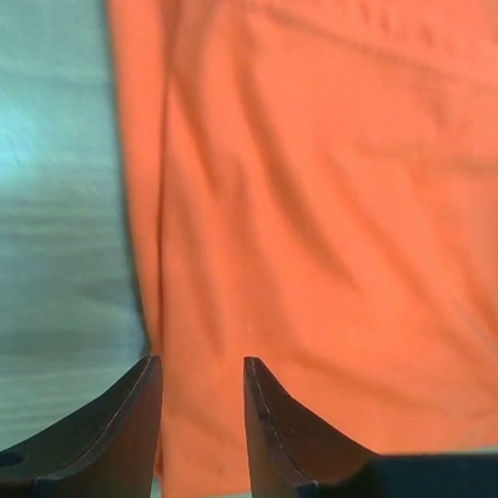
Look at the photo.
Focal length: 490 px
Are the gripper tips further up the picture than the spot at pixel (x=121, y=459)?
Yes

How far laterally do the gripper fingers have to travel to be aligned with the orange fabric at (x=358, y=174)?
Right by 6.7 cm

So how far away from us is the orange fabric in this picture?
About 21.4 cm

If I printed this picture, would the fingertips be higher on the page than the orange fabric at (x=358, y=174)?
No

